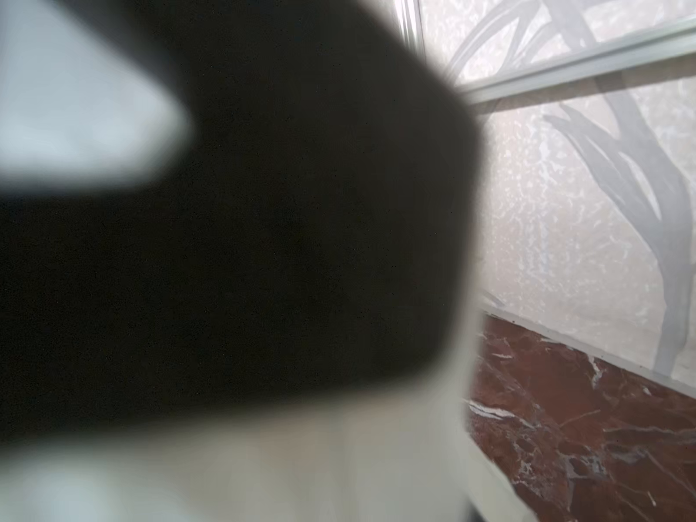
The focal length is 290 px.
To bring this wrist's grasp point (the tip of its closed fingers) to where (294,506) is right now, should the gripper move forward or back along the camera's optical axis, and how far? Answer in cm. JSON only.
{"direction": "back", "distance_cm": 3.3}

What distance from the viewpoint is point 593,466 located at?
1.040 ft

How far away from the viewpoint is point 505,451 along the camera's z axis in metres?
0.356

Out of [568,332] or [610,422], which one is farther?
[568,332]

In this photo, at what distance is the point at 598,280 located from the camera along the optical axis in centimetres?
43.0

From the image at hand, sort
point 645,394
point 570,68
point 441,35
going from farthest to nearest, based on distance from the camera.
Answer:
point 441,35
point 645,394
point 570,68

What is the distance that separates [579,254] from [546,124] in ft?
0.632

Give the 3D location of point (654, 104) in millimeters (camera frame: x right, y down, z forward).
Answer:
(347, -164, 315)

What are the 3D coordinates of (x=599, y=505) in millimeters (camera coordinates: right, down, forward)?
(261, 236, 288)

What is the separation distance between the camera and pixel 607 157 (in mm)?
368

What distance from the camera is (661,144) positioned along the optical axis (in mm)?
322

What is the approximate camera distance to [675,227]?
0.337m

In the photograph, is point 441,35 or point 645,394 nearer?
point 645,394

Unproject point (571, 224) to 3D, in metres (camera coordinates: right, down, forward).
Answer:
(0.344, -0.052, 0.433)

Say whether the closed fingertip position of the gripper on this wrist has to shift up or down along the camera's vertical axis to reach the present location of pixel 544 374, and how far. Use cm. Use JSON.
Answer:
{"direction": "down", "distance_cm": 11.1}

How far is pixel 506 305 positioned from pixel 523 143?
30.0 cm

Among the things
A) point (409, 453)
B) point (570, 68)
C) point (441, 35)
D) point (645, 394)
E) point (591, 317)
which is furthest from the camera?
point (441, 35)

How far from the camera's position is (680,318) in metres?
0.362

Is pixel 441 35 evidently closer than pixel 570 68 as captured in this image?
No

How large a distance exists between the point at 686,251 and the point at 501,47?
349 millimetres

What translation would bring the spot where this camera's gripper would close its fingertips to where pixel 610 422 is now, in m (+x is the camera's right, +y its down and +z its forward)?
(0.325, 0.138, 0.255)

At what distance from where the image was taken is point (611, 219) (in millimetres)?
388

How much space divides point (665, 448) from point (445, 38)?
609 millimetres

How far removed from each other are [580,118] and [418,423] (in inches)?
18.63

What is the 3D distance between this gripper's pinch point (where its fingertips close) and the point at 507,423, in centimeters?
39.1

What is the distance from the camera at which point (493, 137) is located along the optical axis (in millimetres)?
485

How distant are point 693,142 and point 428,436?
0.450 meters
